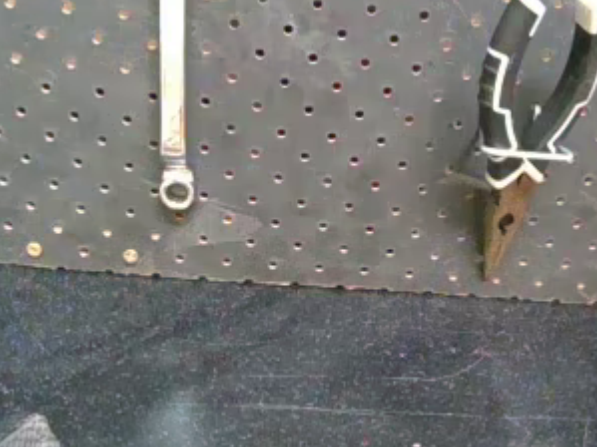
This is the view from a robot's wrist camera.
**What's the depth to the wrench located at <174, 32>?
A. 1063 millimetres B. 1970 millimetres C. 573 millimetres D. 309 millimetres**
D. 309 millimetres

**How far is point <168, 202> from me, looking through this camera?
A. 64 millimetres B. 349 millimetres C. 112 millimetres D. 198 millimetres**
B. 349 millimetres

**Is the separation between point <346, 156> and the camera under 800 millimetres?
A. No B. Yes**
B. Yes

**What's the depth to point <294, 84>?
A. 967 millimetres B. 324 millimetres C. 560 millimetres D. 1669 millimetres**
B. 324 millimetres

